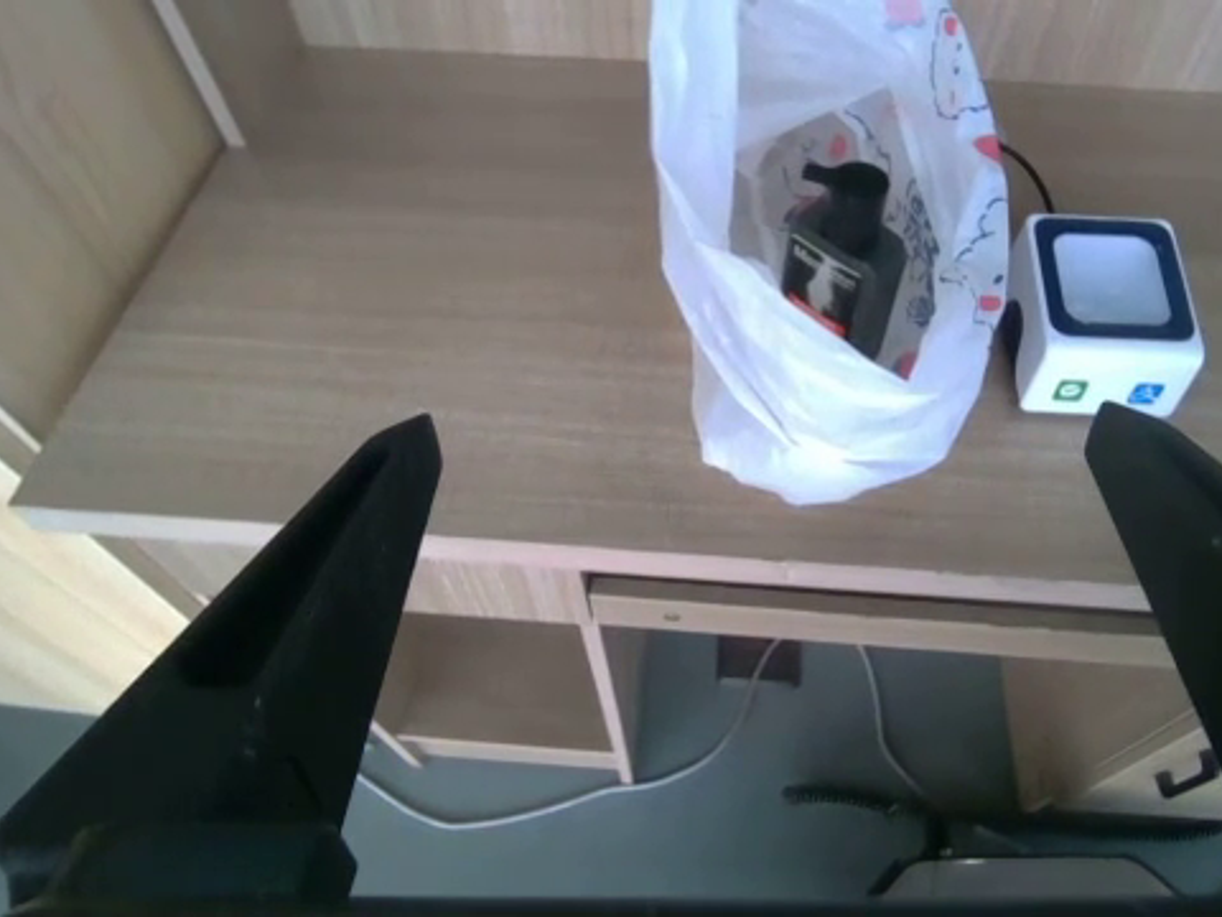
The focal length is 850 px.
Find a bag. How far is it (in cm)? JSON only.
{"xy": [821, 80], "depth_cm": 53.6}
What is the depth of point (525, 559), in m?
0.450
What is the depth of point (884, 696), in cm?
107.9
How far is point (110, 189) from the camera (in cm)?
53.5
